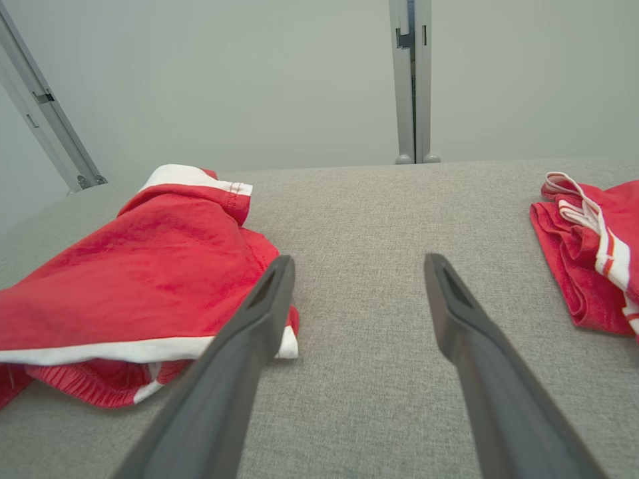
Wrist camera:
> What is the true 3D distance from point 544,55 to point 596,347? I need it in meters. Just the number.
0.643
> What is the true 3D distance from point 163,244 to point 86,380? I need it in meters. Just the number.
0.100
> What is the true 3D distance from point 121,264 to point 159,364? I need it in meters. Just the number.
0.077
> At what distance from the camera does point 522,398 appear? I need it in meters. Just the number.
0.060
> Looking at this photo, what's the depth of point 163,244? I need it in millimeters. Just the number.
258
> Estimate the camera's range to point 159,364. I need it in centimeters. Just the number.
22.8
